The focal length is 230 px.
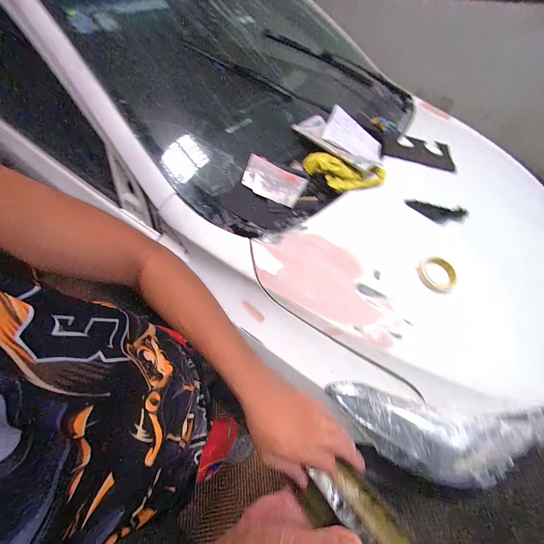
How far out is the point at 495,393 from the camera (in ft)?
1.726

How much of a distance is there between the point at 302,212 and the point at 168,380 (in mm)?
524

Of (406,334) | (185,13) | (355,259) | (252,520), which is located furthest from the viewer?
(185,13)

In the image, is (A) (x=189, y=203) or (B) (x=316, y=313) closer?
(B) (x=316, y=313)

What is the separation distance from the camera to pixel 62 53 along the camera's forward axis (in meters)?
0.600

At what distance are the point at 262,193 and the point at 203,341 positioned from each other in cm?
46.6

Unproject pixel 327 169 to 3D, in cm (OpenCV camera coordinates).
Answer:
(16.5, -30.5, 69.0)

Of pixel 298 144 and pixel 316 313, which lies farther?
pixel 298 144

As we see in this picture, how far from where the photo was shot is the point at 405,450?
1.712 ft

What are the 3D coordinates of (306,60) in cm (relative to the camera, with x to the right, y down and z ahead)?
(14.8, -91.8, 100.9)

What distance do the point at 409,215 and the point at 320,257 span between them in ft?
1.063

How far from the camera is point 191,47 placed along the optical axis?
0.714m

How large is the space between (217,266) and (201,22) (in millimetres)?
728

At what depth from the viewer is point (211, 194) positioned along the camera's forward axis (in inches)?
24.74

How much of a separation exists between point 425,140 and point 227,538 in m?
1.228

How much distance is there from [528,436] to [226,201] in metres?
0.922

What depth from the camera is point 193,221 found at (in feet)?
1.896

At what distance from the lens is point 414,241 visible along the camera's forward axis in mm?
641

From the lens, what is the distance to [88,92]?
1.954 feet

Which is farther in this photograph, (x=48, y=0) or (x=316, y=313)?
(x=48, y=0)

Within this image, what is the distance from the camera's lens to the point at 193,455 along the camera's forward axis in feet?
1.335

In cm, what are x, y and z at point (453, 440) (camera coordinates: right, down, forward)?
(39.4, 36.7, 50.5)

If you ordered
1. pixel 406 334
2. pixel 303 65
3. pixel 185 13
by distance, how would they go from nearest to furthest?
pixel 406 334 → pixel 185 13 → pixel 303 65
